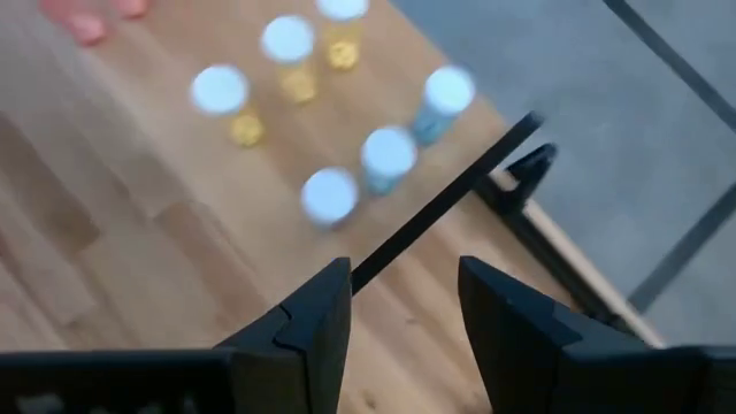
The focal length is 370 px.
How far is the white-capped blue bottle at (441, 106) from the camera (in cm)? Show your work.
True size ≈ 2.2 cm
Edge pixels: (424, 92), (455, 118)
Size in the image = √((455 − 424)² + (118 − 92)²) = 40 px
Distance = focal length × true size / size in the image = 370 × 2.2 / 40 = 20.4 cm
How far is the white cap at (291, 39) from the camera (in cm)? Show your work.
True size ≈ 2.7 cm
Edge pixels: (261, 39), (313, 39)
Size in the image = 313 − 261 = 52 px
Distance = focal length × true size / size in the image = 370 × 2.7 / 52 = 19.2 cm
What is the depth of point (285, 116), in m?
0.255
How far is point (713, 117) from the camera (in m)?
1.430
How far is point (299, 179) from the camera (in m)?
0.250
